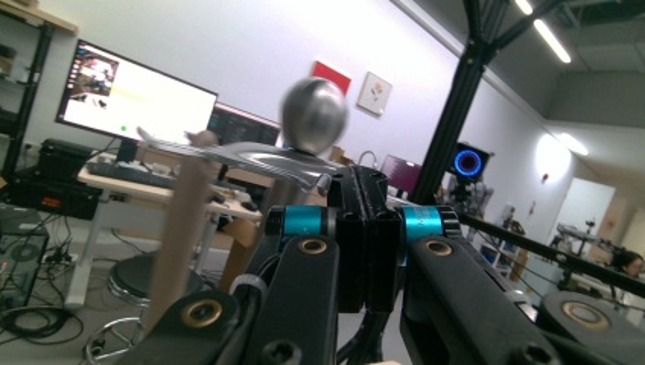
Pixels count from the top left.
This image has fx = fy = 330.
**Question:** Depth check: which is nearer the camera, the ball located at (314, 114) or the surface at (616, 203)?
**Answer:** The ball located at (314, 114).

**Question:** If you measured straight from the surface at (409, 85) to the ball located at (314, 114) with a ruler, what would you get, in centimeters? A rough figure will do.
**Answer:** 388 centimeters.

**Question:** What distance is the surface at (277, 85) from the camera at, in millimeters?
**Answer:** 3070 millimeters.

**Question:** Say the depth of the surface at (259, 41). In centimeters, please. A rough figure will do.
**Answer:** 291 centimeters.

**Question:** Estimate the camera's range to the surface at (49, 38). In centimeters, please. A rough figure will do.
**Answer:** 232 centimeters.

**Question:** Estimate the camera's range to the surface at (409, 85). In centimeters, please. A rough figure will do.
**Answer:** 374 centimeters.

